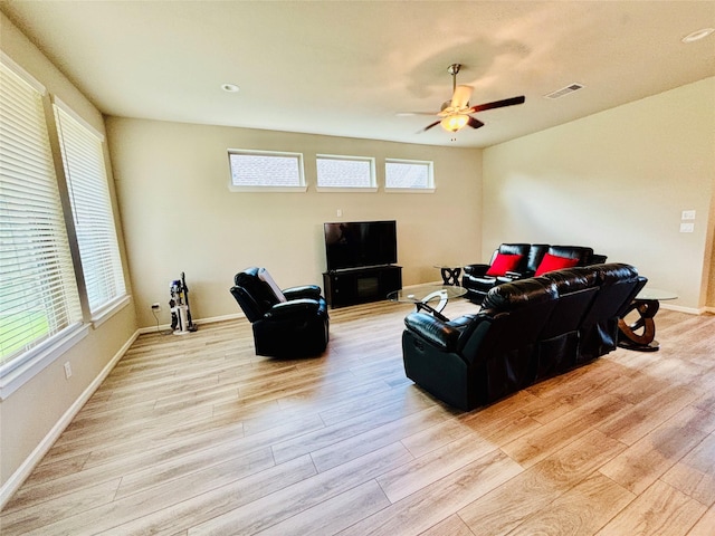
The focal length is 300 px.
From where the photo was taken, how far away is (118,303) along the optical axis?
11.6 feet

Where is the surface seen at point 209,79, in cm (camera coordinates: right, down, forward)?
(-152, -193, 306)

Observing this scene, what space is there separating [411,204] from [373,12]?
3978mm

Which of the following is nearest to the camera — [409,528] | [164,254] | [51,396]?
[409,528]

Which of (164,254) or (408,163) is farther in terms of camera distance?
(408,163)

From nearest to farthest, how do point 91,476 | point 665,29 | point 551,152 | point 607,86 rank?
point 91,476 < point 665,29 < point 607,86 < point 551,152

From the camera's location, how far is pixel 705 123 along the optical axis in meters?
3.59

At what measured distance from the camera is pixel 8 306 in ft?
6.07

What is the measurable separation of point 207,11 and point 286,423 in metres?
3.01

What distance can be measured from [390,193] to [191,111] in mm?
3427

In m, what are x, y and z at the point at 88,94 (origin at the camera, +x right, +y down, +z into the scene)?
(-2.97, -1.92, 3.29)

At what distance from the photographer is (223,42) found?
2471 millimetres

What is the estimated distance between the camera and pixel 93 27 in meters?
2.23

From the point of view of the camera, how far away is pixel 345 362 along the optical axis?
3.12 meters

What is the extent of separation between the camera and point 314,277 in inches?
208

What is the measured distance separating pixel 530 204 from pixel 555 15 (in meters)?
3.98

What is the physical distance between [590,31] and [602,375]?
2924 mm

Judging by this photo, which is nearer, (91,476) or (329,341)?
(91,476)

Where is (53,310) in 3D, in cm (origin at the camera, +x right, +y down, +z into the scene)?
(-236, 33, 231)

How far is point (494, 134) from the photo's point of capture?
5441mm

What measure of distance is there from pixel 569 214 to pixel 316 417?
17.4 ft

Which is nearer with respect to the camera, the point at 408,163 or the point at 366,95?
the point at 366,95

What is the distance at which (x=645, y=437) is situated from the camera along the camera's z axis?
73.7 inches
